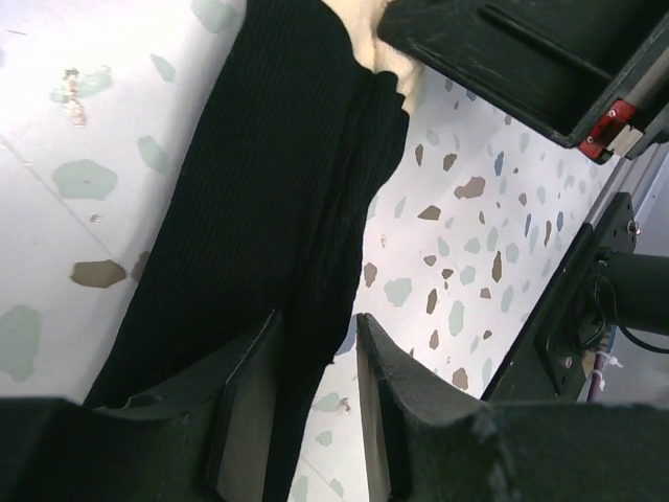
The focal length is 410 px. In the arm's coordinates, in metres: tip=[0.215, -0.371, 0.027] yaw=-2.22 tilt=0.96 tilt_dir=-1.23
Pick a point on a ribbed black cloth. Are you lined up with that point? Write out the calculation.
Ribbed black cloth: pixel (298, 141)
Going straight down, the gripper lands at: (310, 318)
Error right in the picture ~ -0.006 m
Error up in the picture ~ 0.063 m
Picture right, in the arm's axes = (cos(yaw), sin(yaw)) = (cos(-2.22), sin(-2.22)) = (-0.605, -0.797)
Picture up, in the arm's axes = (-sin(yaw), cos(yaw)) = (0.797, -0.605)
Move = error right * picture right + error up * picture up = -0.006 * (-0.605, -0.797) + 0.063 * (0.797, -0.605) = (0.054, -0.033) m
New position = tip + move = (0.215, -0.371) + (0.054, -0.033) = (0.269, -0.404) m
Distance to move = sqrt(0.054**2 + (-0.033)**2) = 0.063 m
Lined up (within 0.02 m)? 0.063 >= 0.02, so no
